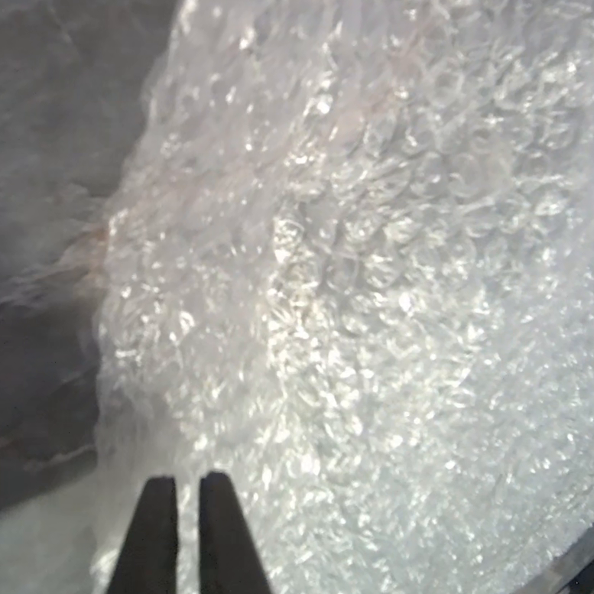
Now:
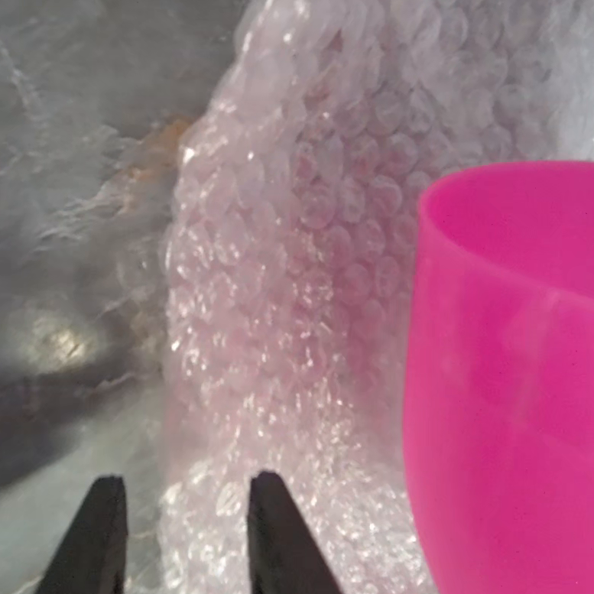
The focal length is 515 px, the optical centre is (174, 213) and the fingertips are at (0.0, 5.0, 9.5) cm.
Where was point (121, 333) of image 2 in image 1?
[80, 405]
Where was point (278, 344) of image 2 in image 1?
[246, 413]
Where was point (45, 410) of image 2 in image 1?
out of view
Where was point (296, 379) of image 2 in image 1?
[266, 449]
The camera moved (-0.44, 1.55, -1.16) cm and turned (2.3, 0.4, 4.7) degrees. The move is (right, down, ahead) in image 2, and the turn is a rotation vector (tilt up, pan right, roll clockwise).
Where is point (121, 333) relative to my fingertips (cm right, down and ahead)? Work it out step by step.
In image 1: (80, 405)
Lens distortion: small
With the camera's turn undone = (80, 405) rotated by (-2.3, -0.4, -4.7) degrees = (92, 437)
Disparity in y = 437 - 333 = 104 px
Pixels from centre = 437 - 213 = 224 px
Depth = (focal length * move down - pixels from centre * move ahead) / disparity = (515 * 1.55 - 224 * (-1.16)) / 104 = (798.25 - (-259.84)) / 104 = 1058.09 / 104 = 10.2 cm
Right of the camera ≈ -1.0 cm
Down from the camera ≈ 2.2 cm
From the fingertips = (right, down, depth) - fingertips = (-1.0, 2.2, 10.2) - (0.0, 5.0, 9.5) = (-1.0, -2.8, 0.7) cm
Would the fingertips close on that exact spot? no
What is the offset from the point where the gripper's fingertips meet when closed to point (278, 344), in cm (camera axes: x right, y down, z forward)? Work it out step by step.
In image 1: (246, 413)
Lens distortion: small
With the camera's turn undone = (246, 413) rotated by (-2.3, -0.4, -4.7) degrees = (261, 430)
Disparity in y = 430 - 344 = 86 px
Pixels from centre = 430 - 213 = 217 px
Depth = (focal length * move down - pixels from centre * move ahead) / disparity = (515 * 1.55 - 217 * (-1.16)) / 86 = (798.25 - (-251.72)) / 86 = 1049.97 / 86 = 12.2 cm
Right of the camera ≈ 2.5 cm
Down from the camera ≈ 2.9 cm
From the fingertips = (right, down, depth) - fingertips = (2.5, 2.9, 12.2) - (0.0, 5.0, 9.5) = (2.5, -2.1, 2.7) cm
Would the fingertips close on that exact spot? no
